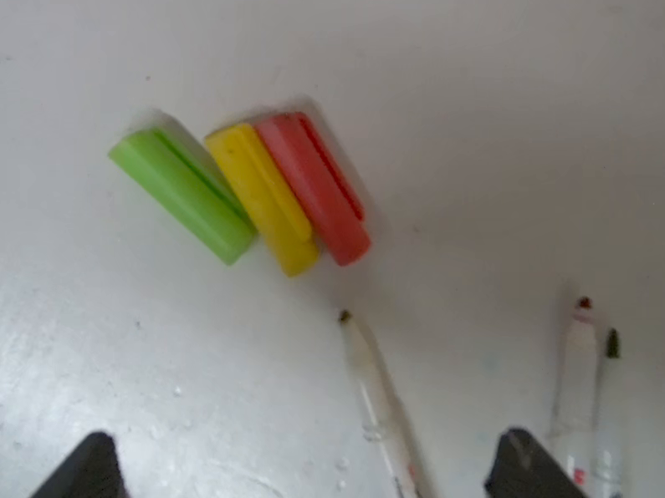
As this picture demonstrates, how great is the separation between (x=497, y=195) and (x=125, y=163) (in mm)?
101

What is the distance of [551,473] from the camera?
90 mm

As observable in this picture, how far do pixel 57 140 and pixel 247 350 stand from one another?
0.248 ft

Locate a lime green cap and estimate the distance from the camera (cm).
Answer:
(184, 194), 14.6 cm

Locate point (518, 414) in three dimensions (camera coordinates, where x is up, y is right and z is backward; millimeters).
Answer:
(-41, 51, -169)

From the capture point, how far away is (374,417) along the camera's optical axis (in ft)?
0.543

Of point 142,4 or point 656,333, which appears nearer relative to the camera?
point 142,4

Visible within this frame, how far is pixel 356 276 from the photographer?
0.526 ft

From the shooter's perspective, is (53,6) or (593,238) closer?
(53,6)

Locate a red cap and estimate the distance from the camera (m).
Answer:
[315,185], 0.146 m

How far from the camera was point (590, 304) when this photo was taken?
0.163 m

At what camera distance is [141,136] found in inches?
5.66

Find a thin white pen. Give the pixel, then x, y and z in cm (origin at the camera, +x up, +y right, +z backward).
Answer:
(385, 419), at (-4.2, 1.4, -16.6)

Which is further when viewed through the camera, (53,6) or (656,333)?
(656,333)

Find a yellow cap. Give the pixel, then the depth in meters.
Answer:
(263, 198), 0.145 meters

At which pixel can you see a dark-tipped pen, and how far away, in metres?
[608,419], 0.168 metres

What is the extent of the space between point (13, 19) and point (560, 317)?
0.560 ft

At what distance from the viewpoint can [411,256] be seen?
0.527 feet

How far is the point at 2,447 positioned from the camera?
6.34 inches

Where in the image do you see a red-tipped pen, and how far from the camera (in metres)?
(575, 378), 0.167 metres

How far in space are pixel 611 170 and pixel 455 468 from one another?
0.089 metres

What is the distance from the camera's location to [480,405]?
0.551 ft

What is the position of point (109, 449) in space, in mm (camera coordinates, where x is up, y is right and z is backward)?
(-30, -37, -97)
